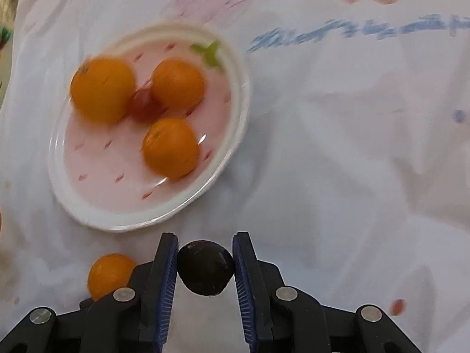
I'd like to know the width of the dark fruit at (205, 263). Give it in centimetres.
2.5 cm
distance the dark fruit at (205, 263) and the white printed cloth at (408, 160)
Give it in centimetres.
14.6 cm
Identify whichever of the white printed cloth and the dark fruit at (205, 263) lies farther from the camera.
the white printed cloth
